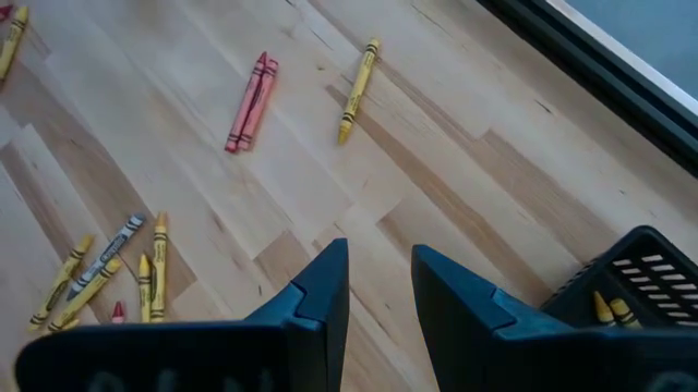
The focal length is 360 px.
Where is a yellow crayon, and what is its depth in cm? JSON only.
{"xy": [358, 89], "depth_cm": 28.6}
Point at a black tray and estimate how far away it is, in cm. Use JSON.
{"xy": [644, 277], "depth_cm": 21.7}
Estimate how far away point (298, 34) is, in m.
0.309
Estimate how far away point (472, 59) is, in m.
0.281
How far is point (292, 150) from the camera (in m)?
0.290
